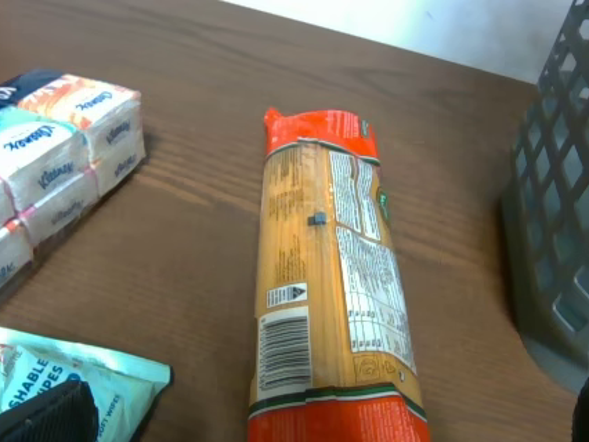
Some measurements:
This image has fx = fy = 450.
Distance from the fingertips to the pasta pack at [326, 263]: 6 in.
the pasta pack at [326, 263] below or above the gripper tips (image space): Above.
